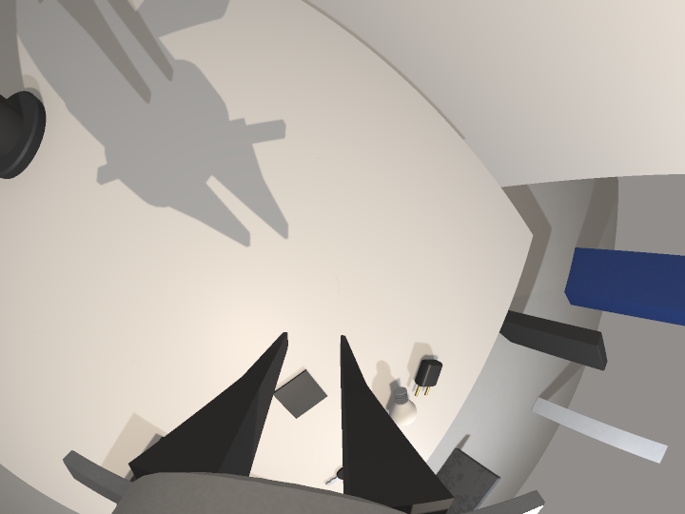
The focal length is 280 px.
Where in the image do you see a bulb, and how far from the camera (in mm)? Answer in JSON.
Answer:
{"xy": [402, 407], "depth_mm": 304}

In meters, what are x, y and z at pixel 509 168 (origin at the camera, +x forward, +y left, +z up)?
(0.525, -0.372, 0.198)

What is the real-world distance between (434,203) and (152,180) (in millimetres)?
312

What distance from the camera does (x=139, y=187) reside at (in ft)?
0.648

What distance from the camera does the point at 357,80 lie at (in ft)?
0.911

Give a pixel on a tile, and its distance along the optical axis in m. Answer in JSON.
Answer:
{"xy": [300, 394], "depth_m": 0.273}

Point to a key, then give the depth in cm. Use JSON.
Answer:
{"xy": [337, 477], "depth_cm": 30.3}

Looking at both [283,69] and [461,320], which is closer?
[283,69]

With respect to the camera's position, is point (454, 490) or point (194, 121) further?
point (454, 490)

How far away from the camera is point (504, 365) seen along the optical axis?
5.311 feet

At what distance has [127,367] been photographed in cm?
19.9

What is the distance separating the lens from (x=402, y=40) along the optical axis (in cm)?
37.5

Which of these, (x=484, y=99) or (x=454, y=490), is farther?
(x=454, y=490)

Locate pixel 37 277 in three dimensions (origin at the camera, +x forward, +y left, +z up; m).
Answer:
(0.152, 0.292, -0.020)

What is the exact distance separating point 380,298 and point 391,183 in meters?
0.130

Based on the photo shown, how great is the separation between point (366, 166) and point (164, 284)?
235 mm

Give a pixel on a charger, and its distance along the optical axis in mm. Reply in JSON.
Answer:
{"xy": [427, 374], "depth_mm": 327}

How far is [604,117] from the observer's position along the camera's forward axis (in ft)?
0.863

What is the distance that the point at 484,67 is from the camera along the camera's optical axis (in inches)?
13.43

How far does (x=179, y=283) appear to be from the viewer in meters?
0.220

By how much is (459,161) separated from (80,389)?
1.768ft
